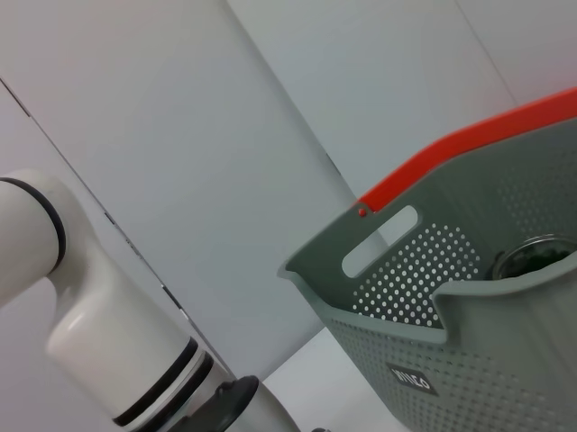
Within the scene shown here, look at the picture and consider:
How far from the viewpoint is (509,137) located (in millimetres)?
526

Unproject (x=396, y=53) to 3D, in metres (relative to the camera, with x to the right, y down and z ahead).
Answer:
(0.123, -0.200, 0.660)

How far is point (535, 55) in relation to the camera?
51.4cm

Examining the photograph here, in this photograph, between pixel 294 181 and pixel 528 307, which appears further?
pixel 294 181

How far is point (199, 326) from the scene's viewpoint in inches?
31.89

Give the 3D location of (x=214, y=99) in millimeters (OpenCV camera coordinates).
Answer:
(-122, -185, 840)

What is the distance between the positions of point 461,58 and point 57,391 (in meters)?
0.650

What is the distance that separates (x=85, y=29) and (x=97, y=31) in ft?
0.055

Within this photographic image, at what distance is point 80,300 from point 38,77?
0.512 m

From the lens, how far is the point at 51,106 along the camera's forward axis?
0.758 m

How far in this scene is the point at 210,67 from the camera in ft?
2.760

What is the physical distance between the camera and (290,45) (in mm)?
819

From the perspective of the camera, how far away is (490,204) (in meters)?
0.581

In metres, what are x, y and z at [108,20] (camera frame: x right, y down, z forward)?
(-0.266, -0.287, 0.792)

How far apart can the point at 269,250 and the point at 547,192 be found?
0.439 metres

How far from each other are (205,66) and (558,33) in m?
0.516

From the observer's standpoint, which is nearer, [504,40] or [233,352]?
[504,40]

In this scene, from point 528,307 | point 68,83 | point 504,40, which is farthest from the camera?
point 68,83

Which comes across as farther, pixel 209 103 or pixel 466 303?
pixel 209 103

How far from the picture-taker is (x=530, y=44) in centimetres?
51.2

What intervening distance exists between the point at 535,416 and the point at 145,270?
1.956ft

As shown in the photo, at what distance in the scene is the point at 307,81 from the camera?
83.6 centimetres

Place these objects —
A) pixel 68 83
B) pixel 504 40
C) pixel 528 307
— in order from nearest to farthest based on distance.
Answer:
pixel 528 307, pixel 504 40, pixel 68 83
